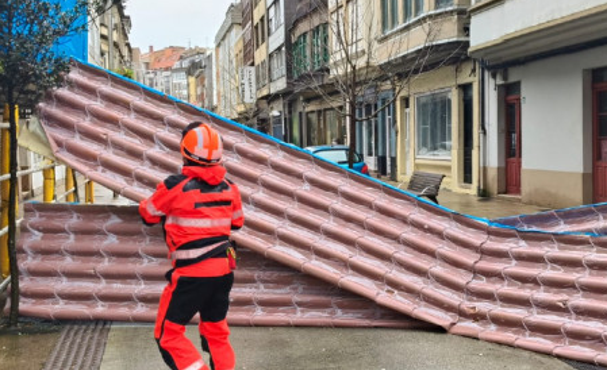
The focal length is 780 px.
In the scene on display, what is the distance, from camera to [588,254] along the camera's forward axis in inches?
263

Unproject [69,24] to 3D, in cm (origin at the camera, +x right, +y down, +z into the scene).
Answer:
(-218, -151, 762)

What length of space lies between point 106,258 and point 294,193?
1.93 meters

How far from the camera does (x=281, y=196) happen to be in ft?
26.8

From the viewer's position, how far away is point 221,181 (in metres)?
5.31

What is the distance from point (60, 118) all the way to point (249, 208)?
7.20 feet

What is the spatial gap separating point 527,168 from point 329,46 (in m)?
13.2

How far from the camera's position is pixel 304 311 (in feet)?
24.4

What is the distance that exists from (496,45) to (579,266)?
11.0 metres

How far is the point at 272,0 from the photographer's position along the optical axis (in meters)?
44.3

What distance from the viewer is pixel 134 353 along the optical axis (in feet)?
21.4

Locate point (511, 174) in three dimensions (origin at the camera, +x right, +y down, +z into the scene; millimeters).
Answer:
(5265, -258, 19479)

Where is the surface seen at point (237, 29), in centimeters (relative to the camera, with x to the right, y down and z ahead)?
(-591, -1411, 7184)

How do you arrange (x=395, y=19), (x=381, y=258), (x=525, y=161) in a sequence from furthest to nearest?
1. (x=395, y=19)
2. (x=525, y=161)
3. (x=381, y=258)

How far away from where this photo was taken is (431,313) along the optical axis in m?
7.06

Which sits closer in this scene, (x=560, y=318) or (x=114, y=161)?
(x=560, y=318)

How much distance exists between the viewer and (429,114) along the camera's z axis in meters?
24.5

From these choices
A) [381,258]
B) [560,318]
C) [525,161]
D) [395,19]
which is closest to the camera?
[560,318]

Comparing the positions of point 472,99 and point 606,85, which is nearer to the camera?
point 606,85

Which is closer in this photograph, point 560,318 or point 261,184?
point 560,318

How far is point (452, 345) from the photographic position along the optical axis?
6.54 m

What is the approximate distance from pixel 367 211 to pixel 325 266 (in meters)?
0.97

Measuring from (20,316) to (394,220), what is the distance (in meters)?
3.65
